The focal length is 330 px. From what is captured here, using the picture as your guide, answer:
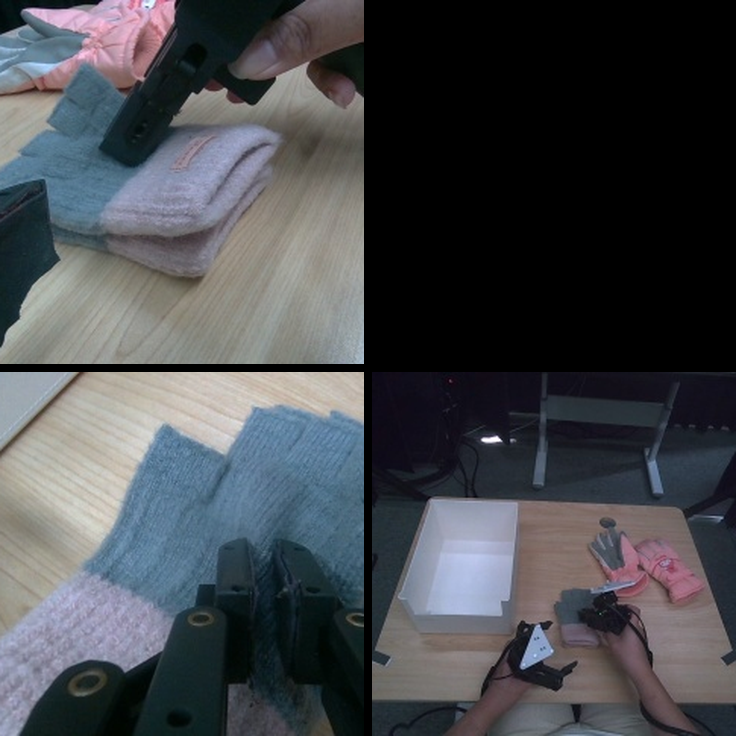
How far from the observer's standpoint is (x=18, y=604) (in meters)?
0.153

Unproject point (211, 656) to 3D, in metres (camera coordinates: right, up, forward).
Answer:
(0.005, -0.018, 0.059)

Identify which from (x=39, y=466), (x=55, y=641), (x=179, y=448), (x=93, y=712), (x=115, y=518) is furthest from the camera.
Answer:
(x=39, y=466)

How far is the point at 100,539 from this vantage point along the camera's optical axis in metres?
0.153

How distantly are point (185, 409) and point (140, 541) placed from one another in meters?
0.084

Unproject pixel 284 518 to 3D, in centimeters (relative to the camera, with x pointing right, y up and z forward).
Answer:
(3.3, 1.2, 10.3)

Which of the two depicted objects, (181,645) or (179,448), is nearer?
(181,645)

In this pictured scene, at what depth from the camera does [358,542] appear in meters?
0.092

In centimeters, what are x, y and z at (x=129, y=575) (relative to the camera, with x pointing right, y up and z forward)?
(-1.7, -0.7, 11.5)

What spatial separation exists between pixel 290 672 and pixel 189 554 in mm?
49

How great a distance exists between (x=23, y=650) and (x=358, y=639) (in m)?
0.096

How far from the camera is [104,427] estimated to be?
18.0 centimetres

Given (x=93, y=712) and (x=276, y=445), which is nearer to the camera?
(x=93, y=712)

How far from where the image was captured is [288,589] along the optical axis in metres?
0.076

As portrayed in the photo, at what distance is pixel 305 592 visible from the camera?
7.0 cm

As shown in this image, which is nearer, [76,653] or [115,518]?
[76,653]

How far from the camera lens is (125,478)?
16.3 cm

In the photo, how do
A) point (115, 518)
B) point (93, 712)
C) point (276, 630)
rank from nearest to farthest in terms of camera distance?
point (93, 712)
point (276, 630)
point (115, 518)

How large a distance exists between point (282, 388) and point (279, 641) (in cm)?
13.1

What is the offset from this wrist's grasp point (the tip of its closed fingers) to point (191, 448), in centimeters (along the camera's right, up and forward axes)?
(-2.0, 4.9, 2.3)

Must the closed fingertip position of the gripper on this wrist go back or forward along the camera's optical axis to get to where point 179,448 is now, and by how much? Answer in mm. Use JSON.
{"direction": "forward", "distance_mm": 23}

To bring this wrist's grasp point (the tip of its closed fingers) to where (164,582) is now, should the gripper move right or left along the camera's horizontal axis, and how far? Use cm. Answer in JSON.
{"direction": "left", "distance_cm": 3.0}

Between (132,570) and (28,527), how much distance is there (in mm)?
78

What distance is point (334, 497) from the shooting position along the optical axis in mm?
103

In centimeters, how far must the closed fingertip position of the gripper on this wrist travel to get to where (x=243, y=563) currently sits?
2.7

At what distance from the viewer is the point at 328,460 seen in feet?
0.366

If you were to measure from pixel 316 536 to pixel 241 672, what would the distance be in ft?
0.163
